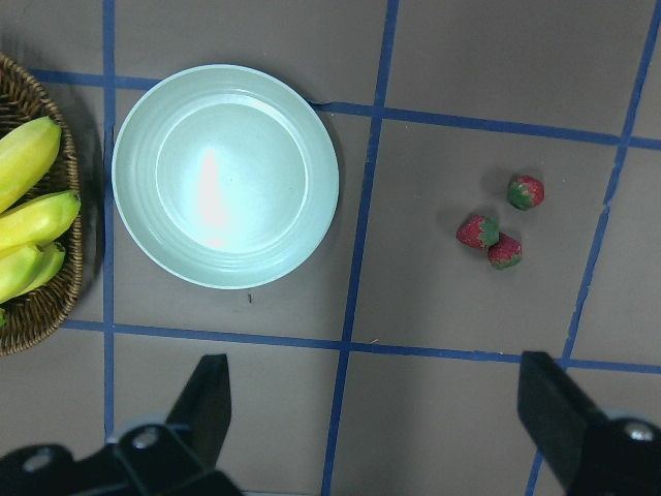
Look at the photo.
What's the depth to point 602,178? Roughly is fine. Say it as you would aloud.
forty-seven centimetres
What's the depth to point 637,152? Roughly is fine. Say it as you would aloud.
forty-six centimetres
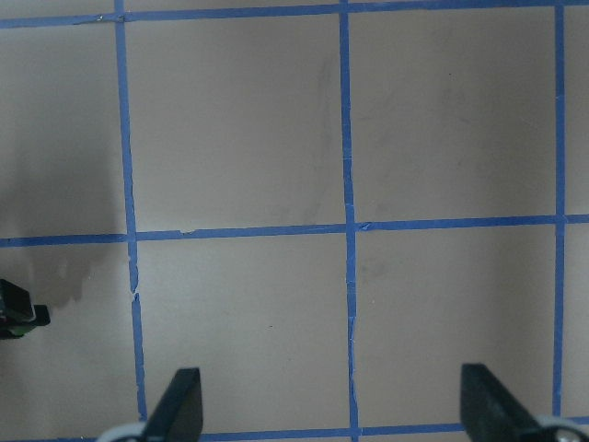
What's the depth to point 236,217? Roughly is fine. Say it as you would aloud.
forty-eight centimetres
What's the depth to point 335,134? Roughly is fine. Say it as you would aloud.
forty-seven centimetres
